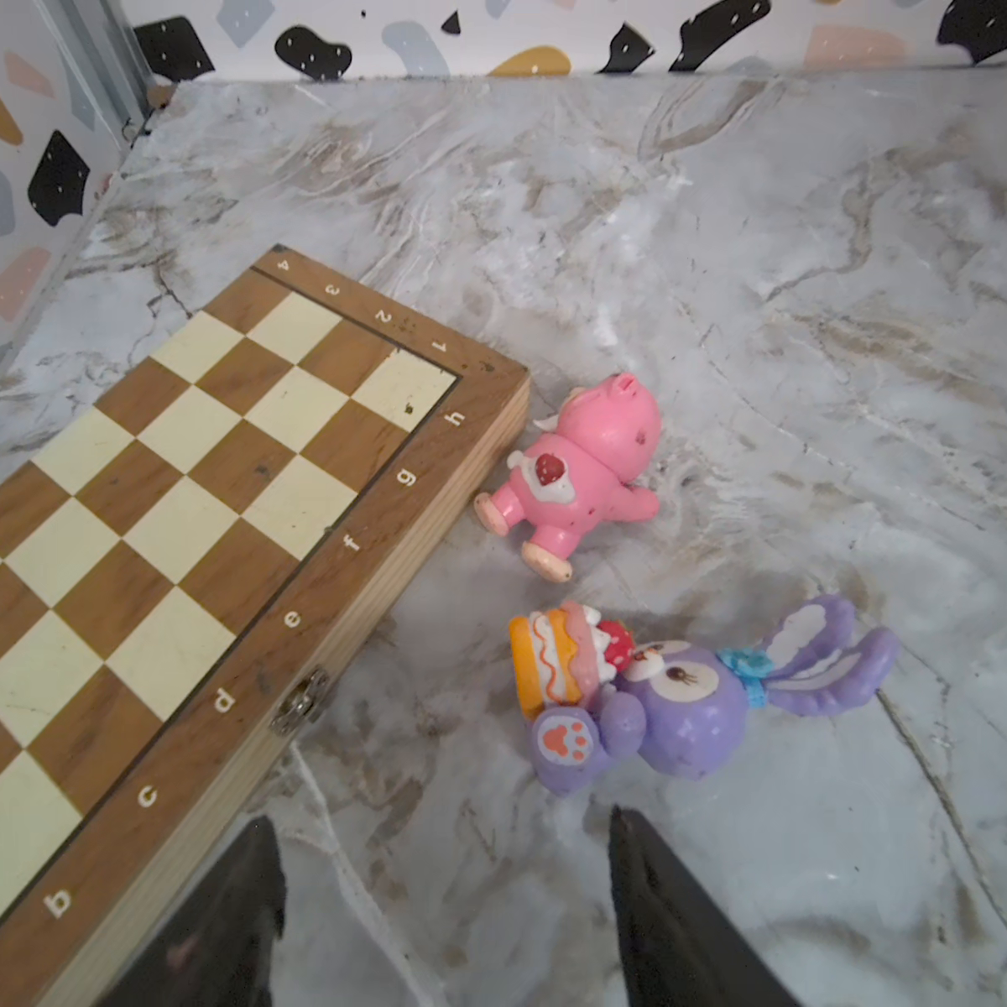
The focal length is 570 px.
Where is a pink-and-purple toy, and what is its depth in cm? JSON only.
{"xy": [569, 491], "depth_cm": 16.9}
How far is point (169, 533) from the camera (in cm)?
16.7
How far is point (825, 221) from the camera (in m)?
0.26
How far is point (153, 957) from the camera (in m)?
0.07
